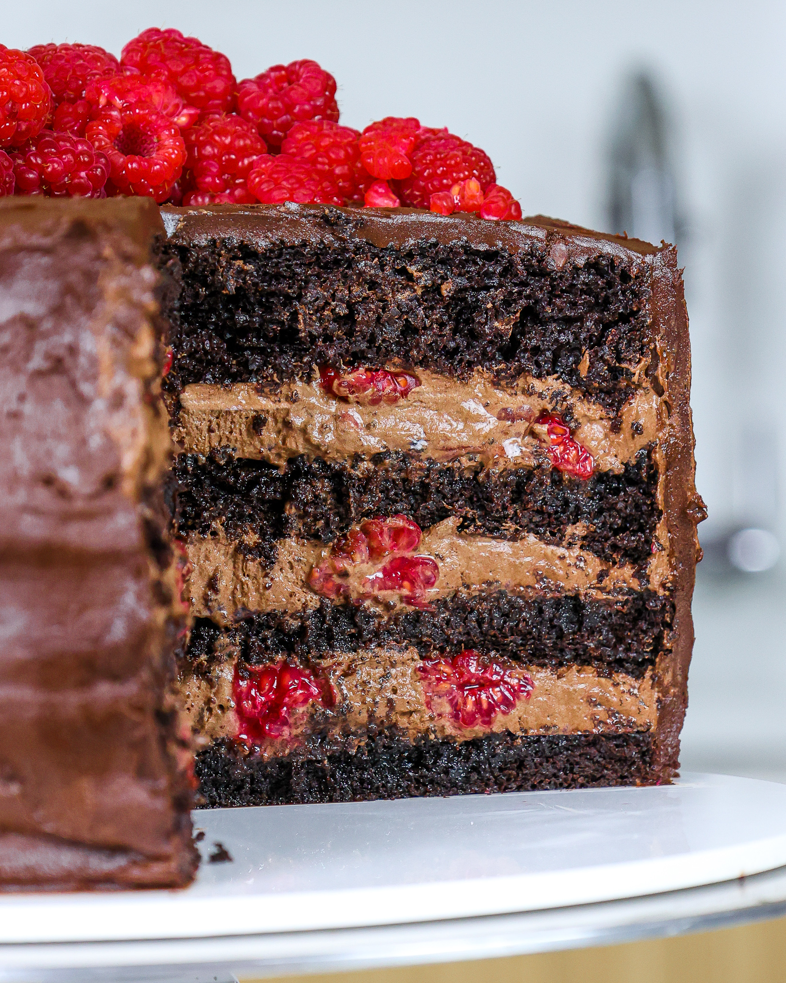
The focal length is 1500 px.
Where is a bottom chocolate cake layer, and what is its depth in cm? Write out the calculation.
Pixel: (427, 767)
Opposite edges: (199, 779), (651, 755)
Apparent size = √((651 − 199)² + (779 − 755)²) = 453 px
Real size ≈ 8.9 cm
Distance = focal length × real size ÷ apparent size = 1500 × 8.9 ÷ 453 = 29.5 cm
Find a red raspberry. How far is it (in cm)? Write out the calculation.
Pixel: (373, 553)
Opposite edges: (312, 569), (435, 560)
Apparent size = √((435 − 312)² + (569 − 560)²) = 123 px
Real size ≈ 2.4 cm
Distance = focal length × real size ÷ apparent size = 1500 × 2.4 ÷ 123 = 29.3 cm
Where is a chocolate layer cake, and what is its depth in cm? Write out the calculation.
Pixel: (427, 504)
Opposite edges: (374, 209), (482, 789)
Apparent size = √((482 − 374)² + (789 − 209)²) = 590 px
Real size ≈ 11.4 cm
Distance = focal length × real size ÷ apparent size = 1500 × 11.4 ÷ 590 = 29.0 cm
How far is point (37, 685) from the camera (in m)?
0.22
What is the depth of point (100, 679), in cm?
22.4
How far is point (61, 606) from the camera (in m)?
0.22
